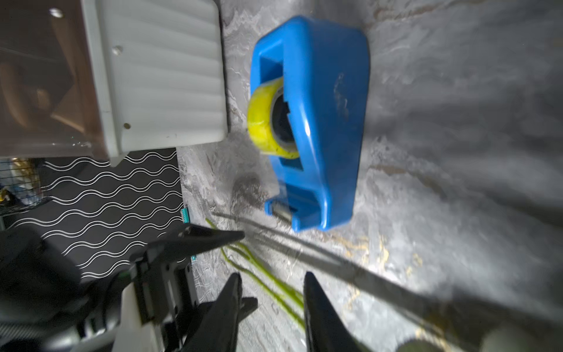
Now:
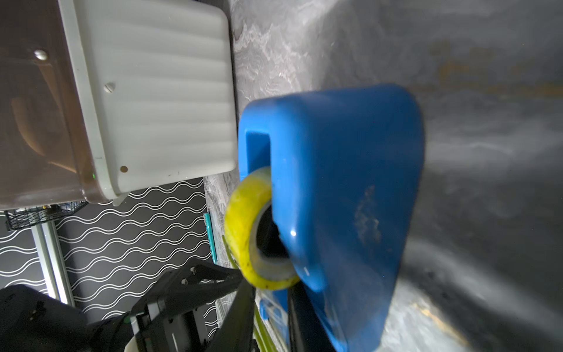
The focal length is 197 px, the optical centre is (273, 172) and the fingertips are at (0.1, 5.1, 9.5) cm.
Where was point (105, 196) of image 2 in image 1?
[108, 150]
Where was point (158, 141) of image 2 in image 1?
[158, 105]
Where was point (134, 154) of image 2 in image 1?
[137, 114]
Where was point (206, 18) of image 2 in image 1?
[201, 3]
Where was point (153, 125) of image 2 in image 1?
[155, 90]
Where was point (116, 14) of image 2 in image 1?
out of view
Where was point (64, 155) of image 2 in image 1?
[70, 109]
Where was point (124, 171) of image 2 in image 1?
[127, 128]
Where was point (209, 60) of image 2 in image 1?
[203, 39]
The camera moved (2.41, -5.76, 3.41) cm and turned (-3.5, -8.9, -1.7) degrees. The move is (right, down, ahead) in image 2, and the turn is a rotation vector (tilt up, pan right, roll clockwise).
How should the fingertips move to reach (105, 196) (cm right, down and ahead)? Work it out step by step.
Same point in image 1: (108, 150)
Lens distortion: small
Without the rotation = (108, 150) rotated by (3.5, 8.9, 1.7) degrees = (154, 137)
Shift in y = 137 - 196 = -59 px
Pixels from centre = 137 - 172 = -35 px
Depth = (focal length * move down - pixels from centre * move ahead) / shift = (197 * (-5.76) - (-35) * 3.41) / (-59) = (-1134.72 - (-119.35)) / (-59) = -1015.37 / (-59) = 17.2 cm
Right of the camera ~ -14.7 cm
Down from the camera ~ 1.9 cm
Offset = (right, down, depth) - fingertips = (-14.7, 1.9, 17.2) - (0.1, 5.1, 9.5) = (-14.8, -3.2, 7.7) cm
Between the fingers? no
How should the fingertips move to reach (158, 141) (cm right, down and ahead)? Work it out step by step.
Same point in image 1: (158, 105)
Lens distortion: small
Without the rotation = (158, 105) rotated by (3.5, 8.9, 1.7) degrees = (196, 94)
Shift in y = 94 - 141 = -47 px
Pixels from centre = 94 - 172 = -78 px
Depth = (focal length * move down - pixels from centre * move ahead) / shift = (197 * (-5.76) - (-78) * 3.41) / (-47) = (-1134.72 - (-265.98)) / (-47) = -868.74 / (-47) = 18.5 cm
Right of the camera ~ -10.8 cm
Down from the camera ~ -2.7 cm
Offset = (right, down, depth) - fingertips = (-10.8, -2.7, 18.5) - (0.1, 5.1, 9.5) = (-10.9, -7.8, 9.0) cm
Between the fingers? no
